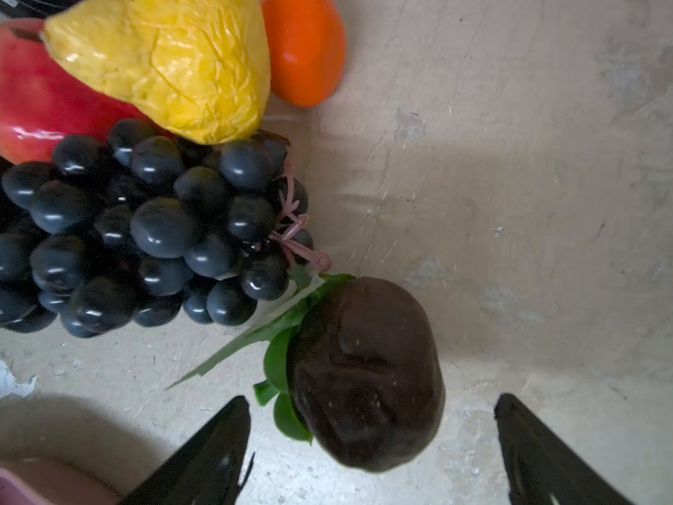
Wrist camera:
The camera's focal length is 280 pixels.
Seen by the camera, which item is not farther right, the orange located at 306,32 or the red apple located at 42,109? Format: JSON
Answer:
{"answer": "the red apple"}
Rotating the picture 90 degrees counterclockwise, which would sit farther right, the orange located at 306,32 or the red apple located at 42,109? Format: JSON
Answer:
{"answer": "the red apple"}
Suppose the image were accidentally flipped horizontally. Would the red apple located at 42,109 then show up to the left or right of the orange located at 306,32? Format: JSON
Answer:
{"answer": "right"}
